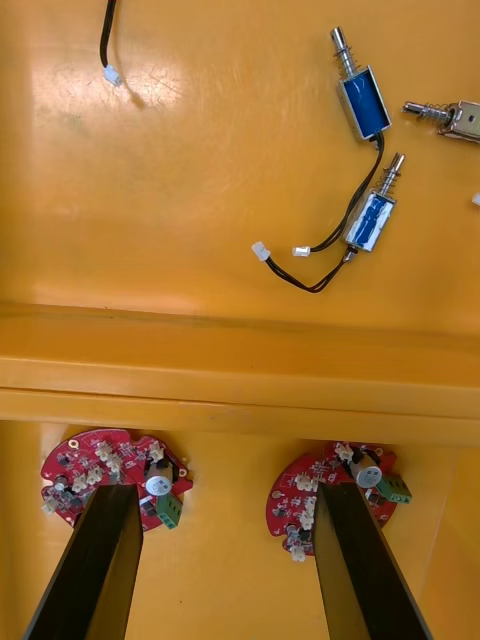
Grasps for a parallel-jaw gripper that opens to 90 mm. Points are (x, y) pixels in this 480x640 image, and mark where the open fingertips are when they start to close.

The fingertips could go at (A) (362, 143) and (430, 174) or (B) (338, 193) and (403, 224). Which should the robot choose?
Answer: B

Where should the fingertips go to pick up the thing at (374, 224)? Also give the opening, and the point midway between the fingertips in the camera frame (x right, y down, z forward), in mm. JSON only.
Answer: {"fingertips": [[345, 185], [404, 217]], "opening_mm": 37, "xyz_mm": [78, -58, 209]}

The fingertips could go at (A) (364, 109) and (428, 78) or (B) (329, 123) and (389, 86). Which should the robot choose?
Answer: B

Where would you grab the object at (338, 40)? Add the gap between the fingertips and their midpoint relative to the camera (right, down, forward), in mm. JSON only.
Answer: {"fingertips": [[322, 116], [391, 80]], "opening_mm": 38, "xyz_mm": [63, -106, 196]}

